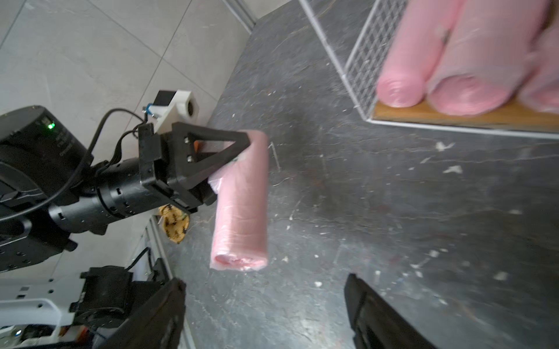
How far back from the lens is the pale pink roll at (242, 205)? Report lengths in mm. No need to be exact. 180
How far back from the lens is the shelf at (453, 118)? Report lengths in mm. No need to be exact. 178
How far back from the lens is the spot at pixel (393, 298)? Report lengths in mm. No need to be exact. 173
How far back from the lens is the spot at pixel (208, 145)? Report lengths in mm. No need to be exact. 216
